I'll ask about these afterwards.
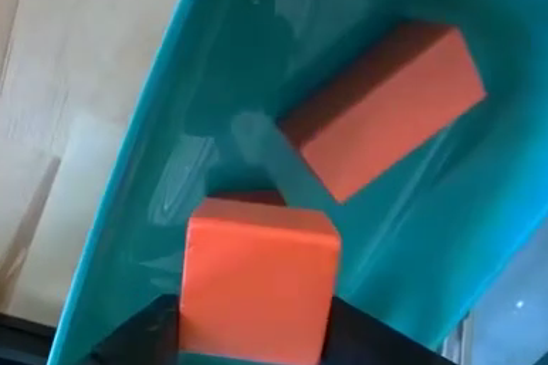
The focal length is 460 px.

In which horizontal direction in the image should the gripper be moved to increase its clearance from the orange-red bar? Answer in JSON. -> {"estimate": "left"}
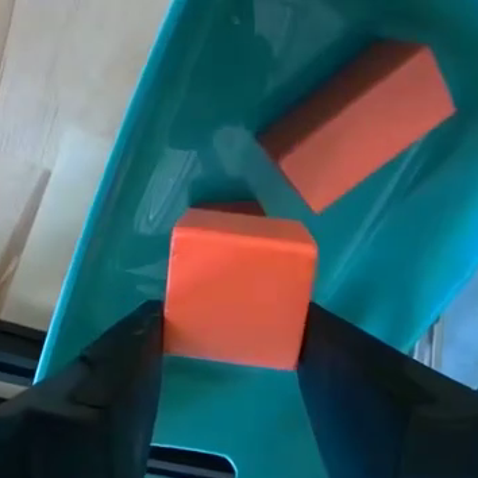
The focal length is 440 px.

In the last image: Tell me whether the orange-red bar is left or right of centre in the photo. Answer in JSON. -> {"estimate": "right"}
